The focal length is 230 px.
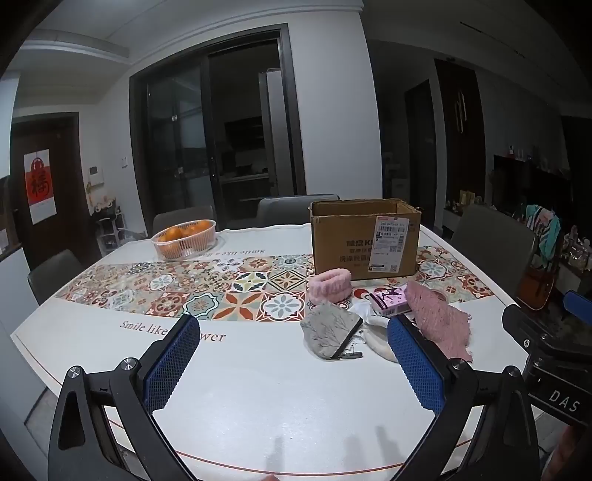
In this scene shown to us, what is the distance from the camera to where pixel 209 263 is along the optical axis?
64.5cm

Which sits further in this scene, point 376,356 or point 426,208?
point 426,208

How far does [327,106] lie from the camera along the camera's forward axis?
137.4cm

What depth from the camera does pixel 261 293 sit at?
1.561 ft

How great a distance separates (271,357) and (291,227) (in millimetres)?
621

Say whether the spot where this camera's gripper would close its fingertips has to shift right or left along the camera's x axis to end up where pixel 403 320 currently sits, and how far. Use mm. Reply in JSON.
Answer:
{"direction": "right", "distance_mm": 54}

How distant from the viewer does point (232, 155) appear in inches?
136.24

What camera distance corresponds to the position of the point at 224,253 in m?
0.71

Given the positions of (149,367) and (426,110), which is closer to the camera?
(149,367)

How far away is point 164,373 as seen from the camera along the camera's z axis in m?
0.07

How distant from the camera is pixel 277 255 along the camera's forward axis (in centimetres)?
65.7

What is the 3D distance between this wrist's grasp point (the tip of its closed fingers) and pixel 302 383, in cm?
19.3

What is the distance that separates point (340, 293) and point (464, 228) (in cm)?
54.3

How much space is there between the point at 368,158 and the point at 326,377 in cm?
158.2

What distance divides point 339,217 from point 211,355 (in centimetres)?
33.5

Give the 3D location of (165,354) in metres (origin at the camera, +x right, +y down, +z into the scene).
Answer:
(-0.051, 0.041, 0.073)

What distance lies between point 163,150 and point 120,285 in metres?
1.65

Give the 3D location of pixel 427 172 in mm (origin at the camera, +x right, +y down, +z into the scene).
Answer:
(1883, -1107, 2647)

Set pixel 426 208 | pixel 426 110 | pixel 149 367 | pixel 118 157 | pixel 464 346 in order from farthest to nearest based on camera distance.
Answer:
pixel 426 208 > pixel 426 110 > pixel 118 157 > pixel 464 346 > pixel 149 367

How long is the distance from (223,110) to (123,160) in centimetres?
201.2

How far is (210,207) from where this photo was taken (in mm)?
997

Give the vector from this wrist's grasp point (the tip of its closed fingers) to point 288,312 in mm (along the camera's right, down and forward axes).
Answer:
(-8, 77, 281)

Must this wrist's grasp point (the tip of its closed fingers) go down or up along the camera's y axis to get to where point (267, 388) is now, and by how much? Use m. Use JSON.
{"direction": "down", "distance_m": 0.145}

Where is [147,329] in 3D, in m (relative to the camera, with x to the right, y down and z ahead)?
(-0.294, 0.157, 0.373)

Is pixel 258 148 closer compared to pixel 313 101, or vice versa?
pixel 313 101

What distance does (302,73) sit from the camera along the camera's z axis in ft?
4.19

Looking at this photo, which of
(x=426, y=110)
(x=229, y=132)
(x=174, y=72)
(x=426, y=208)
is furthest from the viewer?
(x=229, y=132)
